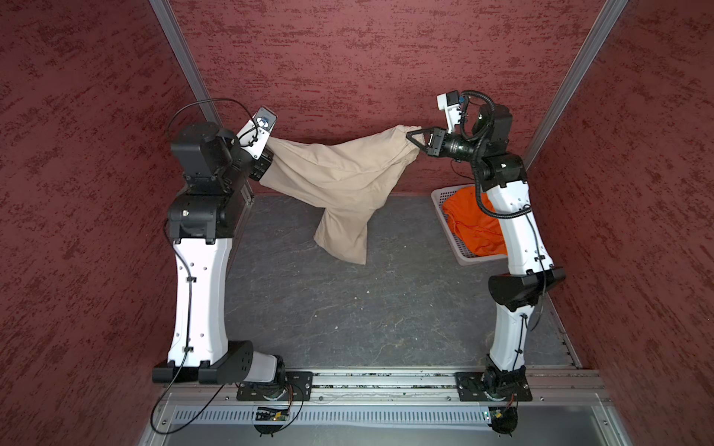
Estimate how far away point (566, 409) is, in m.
0.753
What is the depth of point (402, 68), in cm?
84.6
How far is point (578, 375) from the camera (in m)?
0.787
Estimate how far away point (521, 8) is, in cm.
73.2
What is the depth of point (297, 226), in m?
1.137
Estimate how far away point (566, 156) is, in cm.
90.7
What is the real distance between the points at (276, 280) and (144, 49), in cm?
73.9
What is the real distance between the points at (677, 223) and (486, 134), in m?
0.472
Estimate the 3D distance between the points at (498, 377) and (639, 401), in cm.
35.1
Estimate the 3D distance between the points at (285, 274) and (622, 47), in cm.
120.7
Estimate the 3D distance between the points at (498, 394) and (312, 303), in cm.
58.9
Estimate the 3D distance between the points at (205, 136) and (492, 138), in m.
0.512
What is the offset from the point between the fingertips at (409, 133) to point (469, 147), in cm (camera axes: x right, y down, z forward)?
12.1, 5.9, -8.4
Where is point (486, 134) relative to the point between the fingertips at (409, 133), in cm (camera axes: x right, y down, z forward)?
13.4, 4.7, -13.9
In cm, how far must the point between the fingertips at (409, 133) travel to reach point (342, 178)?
20.8
